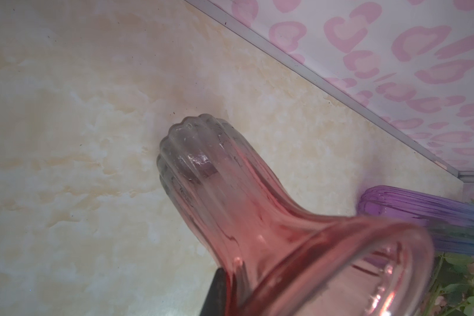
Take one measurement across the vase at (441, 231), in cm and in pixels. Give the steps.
Physical size: about 8.0 cm
Opposite edges: (437, 249), (449, 199)
Size in the image = sqrt((449 - 437)^2 + (249 - 199)^2) = 51 px
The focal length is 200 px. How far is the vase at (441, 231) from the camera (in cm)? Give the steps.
Distance from the camera = focal length * physical size / size in the image = 200 * 8.0 / 51 = 31.4 cm
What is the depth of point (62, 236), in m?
0.208
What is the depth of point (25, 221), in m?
0.196
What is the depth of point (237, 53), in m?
0.297
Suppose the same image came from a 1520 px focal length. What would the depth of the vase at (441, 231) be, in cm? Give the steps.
Distance from the camera = focal length * physical size / size in the image = 1520 * 8.0 / 51 = 238.4 cm
